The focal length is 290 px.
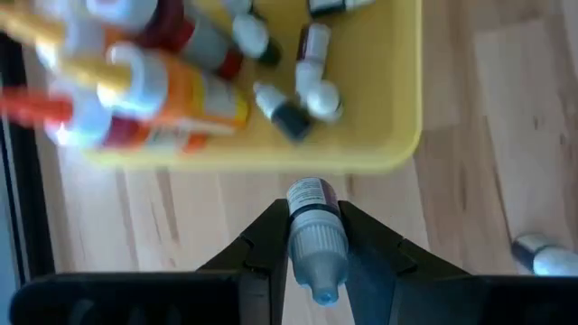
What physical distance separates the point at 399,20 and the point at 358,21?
0.026m

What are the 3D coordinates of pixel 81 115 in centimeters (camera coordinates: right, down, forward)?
(-9.5, -2.3, 13.2)

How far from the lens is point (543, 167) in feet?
0.531

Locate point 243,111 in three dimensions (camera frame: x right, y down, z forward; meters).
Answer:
(-0.033, -0.037, 0.200)

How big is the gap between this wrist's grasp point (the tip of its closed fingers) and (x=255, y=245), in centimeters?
4.4

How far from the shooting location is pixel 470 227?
173 mm

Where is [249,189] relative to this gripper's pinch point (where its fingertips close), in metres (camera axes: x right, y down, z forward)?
(-0.040, -0.002, 0.105)

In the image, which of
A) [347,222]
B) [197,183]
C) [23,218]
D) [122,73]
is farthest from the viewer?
[23,218]

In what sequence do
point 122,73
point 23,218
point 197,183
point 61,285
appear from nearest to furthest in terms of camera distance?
point 61,285, point 122,73, point 197,183, point 23,218

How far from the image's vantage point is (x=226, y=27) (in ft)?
0.710

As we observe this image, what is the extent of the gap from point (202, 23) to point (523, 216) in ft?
0.692

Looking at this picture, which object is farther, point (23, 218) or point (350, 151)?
point (23, 218)

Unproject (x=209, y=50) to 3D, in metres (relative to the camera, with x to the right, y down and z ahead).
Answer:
(-0.048, -0.068, 0.171)

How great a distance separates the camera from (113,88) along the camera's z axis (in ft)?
0.389

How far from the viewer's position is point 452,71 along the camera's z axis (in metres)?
0.175

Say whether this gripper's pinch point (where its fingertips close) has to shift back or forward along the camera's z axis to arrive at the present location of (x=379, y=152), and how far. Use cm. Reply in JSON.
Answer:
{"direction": "forward", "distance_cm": 7.8}

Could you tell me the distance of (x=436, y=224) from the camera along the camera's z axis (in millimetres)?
178

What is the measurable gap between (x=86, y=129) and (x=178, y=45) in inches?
2.39

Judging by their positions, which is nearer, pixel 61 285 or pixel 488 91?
pixel 61 285

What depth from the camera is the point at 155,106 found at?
5.22 inches

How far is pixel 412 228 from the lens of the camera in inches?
7.17

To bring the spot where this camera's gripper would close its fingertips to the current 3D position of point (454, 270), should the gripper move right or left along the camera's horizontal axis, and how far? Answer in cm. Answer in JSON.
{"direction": "right", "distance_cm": 2.4}

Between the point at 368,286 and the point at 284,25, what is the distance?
0.611 feet

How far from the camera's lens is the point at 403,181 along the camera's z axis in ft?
0.602

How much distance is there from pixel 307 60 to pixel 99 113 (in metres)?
0.119

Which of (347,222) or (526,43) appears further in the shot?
(526,43)

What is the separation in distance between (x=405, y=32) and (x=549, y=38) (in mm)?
76
